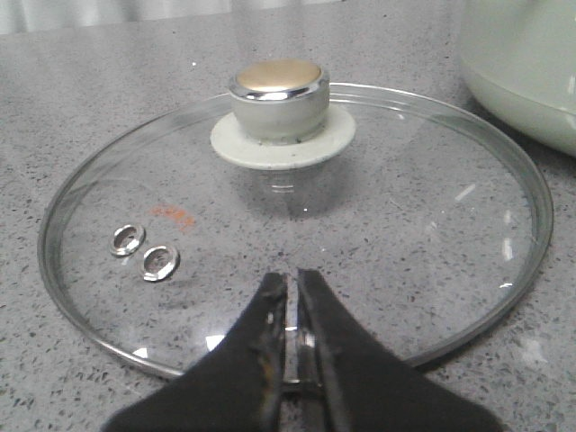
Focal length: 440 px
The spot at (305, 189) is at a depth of 0.238 meters.
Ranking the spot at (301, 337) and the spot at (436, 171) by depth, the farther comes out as the spot at (436, 171).
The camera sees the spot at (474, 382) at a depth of 0.142 meters.
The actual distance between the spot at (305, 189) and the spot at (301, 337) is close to 0.144 meters.
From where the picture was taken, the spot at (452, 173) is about 0.238 meters away.
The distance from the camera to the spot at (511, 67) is 0.223 meters.
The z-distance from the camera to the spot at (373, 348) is 0.075 meters.
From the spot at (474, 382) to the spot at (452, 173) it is 0.123 meters.
